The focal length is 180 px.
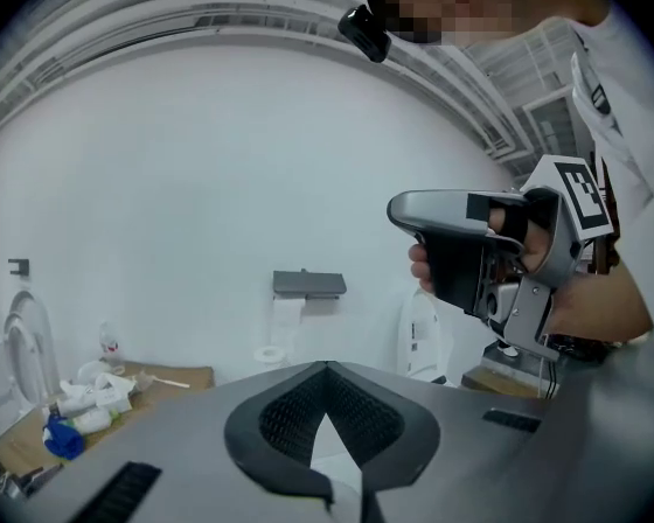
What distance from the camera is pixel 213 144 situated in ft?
1.991

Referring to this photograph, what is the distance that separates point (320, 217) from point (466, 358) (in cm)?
138.4

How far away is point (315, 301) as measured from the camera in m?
0.707

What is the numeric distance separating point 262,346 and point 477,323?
56.18 inches

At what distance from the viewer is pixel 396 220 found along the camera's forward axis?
0.496 feet

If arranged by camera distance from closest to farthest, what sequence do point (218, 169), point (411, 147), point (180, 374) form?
point (180, 374), point (218, 169), point (411, 147)

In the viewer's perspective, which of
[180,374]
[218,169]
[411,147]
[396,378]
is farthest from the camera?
[411,147]

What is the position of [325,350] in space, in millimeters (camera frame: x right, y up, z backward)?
(-7, -385, -704)

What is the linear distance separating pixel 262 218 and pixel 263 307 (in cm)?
34.6

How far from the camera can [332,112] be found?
2.649 feet

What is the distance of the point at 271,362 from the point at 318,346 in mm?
317

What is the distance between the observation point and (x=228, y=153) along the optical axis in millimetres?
628

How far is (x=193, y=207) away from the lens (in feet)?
1.885

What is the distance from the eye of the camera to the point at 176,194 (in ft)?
1.814

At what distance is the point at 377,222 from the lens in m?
0.837

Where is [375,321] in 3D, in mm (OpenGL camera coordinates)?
(231, -284, -793)

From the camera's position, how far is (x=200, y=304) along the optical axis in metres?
0.562

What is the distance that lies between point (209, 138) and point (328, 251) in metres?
0.730

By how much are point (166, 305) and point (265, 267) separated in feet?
1.383

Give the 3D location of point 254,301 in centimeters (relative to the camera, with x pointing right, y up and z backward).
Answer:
(-27.8, -15.1, -62.8)

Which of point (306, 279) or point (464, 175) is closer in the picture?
point (306, 279)

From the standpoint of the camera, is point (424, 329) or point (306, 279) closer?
point (306, 279)

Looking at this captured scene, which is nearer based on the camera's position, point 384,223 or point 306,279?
point 306,279
